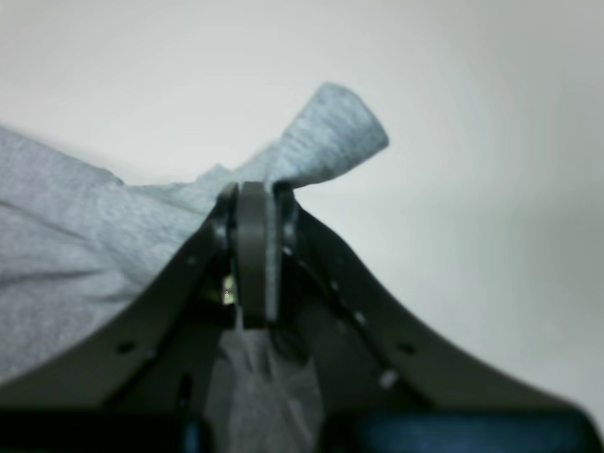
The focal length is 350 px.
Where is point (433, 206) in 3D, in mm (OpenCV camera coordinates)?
(86, -13, 232)

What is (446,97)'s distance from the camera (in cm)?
25.2

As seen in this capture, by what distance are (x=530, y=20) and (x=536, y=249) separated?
0.18 meters

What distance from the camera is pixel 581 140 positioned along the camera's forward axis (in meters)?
0.25

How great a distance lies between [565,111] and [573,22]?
80 mm

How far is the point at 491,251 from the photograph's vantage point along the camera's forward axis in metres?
0.23

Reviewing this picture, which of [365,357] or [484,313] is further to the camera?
[484,313]

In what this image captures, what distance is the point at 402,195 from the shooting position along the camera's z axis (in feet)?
0.77

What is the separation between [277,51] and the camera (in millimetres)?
259

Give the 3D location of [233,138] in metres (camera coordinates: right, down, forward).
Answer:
(-0.049, -0.062, 0.242)

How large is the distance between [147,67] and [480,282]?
278 mm

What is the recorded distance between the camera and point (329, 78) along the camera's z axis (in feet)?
0.83

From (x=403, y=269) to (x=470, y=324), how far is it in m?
0.05

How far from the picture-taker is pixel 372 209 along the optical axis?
0.23 meters

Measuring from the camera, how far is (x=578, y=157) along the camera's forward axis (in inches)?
9.58

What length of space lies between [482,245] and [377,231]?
0.07 meters

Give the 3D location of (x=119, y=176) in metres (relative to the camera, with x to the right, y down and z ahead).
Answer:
(-0.127, -0.035, 0.233)

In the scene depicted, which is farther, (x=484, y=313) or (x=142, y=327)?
(x=484, y=313)

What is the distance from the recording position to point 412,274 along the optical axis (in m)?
0.22

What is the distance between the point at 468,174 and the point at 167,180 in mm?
204
